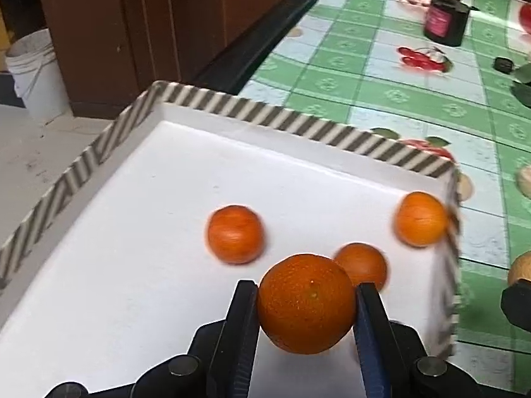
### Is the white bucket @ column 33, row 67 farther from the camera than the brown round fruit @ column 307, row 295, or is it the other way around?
The white bucket.

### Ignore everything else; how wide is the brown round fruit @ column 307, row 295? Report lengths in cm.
2.8cm.

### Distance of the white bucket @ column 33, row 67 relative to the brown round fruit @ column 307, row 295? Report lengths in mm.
1807mm.

